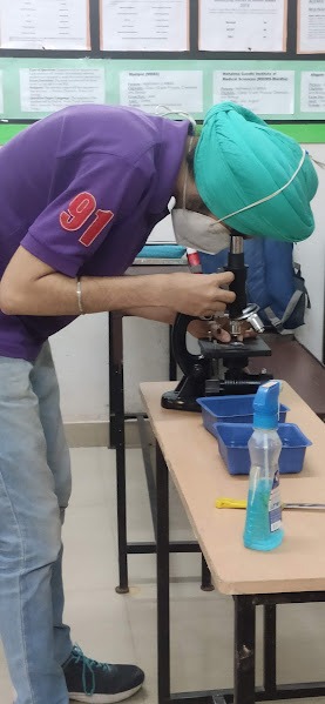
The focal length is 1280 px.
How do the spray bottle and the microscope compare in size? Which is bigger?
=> my pick is the microscope
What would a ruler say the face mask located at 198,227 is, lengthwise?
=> Looks like 0.21 m.
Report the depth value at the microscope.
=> Roughly 2.52 m from the viewpoint.
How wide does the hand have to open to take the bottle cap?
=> roughly 0.04 m
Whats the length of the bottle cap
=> Probably 0.07 m.
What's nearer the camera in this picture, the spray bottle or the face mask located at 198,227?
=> Closer: the spray bottle
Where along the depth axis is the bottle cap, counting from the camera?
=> It's 1.92 m away.
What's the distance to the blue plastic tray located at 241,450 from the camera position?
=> Estimated at 2.16 m.
